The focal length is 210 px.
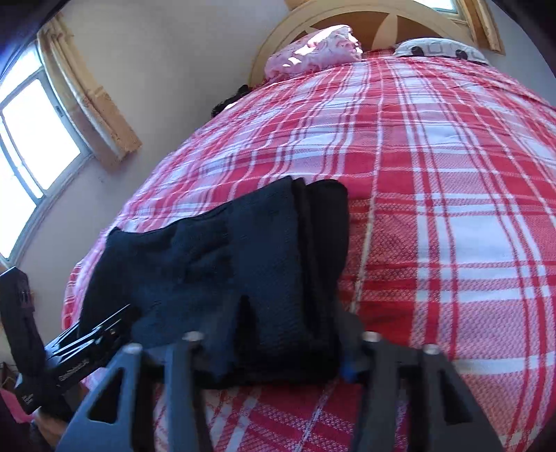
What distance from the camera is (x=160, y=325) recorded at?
0.14 meters

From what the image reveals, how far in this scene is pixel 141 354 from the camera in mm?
60

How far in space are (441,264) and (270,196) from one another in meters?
0.12

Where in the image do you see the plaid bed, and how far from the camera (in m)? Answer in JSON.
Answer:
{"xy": [452, 209], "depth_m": 0.115}

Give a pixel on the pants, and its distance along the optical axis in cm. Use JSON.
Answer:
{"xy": [226, 271], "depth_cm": 14.8}

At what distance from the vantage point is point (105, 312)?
0.17 meters

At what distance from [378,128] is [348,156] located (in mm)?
79

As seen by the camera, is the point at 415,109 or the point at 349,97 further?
the point at 349,97

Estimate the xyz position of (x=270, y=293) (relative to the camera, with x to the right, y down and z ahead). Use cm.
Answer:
(-0.5, 2.9, 11.0)

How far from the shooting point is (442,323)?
75 mm

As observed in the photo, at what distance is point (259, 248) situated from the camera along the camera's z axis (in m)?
0.13

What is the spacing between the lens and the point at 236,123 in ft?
1.61

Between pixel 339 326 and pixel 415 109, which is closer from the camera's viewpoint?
pixel 339 326

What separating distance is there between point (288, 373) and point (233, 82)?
202.7cm

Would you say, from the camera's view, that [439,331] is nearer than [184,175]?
Yes

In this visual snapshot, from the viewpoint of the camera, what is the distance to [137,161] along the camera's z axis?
1.20 m

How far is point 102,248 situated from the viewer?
370 millimetres

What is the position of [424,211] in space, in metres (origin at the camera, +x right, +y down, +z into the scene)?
(0.103, -0.020, 0.127)
